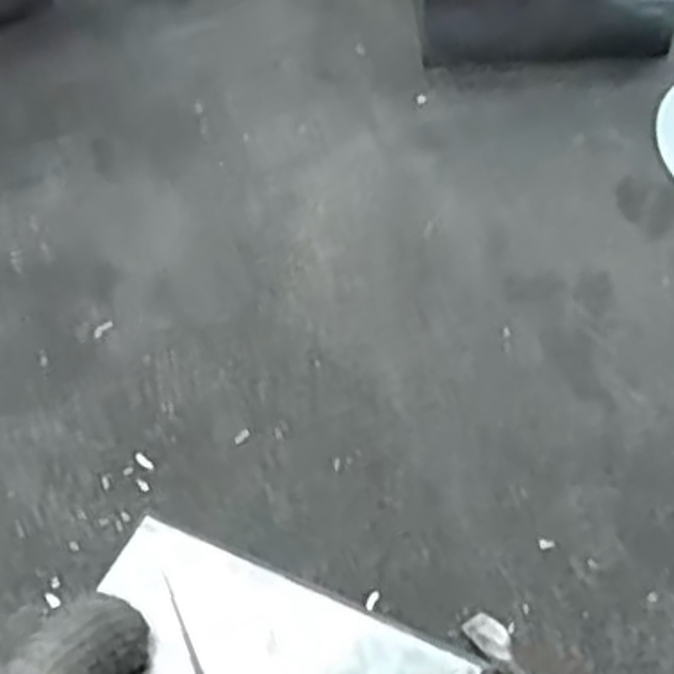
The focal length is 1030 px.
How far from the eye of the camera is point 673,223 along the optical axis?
459 millimetres

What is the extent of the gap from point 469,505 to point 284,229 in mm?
159

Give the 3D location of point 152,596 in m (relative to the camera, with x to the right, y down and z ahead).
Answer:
(-0.059, 0.083, 0.335)

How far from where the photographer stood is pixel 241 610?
33.1 centimetres

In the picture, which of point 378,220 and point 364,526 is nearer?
point 364,526

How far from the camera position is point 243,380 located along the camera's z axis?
0.423 metres

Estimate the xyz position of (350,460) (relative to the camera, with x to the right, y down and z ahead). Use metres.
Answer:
(0.005, 0.048, 0.398)

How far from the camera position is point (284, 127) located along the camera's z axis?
50.8cm

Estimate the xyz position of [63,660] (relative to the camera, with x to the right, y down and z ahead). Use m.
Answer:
(-0.073, 0.087, 0.283)

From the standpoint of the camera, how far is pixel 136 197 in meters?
0.485

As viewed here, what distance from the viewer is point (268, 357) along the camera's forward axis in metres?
0.429

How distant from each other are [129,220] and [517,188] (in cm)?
18.0

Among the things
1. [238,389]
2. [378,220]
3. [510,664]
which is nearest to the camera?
[510,664]

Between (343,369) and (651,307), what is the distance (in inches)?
5.28

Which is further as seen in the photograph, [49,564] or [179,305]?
[179,305]

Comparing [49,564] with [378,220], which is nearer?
[49,564]

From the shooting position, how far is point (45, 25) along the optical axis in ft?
1.850

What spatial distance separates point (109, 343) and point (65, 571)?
100 mm

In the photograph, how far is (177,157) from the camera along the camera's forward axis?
498mm

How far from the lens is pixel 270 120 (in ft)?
1.673

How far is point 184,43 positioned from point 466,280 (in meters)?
0.210

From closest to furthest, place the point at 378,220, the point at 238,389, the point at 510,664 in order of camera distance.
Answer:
the point at 510,664, the point at 238,389, the point at 378,220

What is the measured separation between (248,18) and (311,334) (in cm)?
21.0
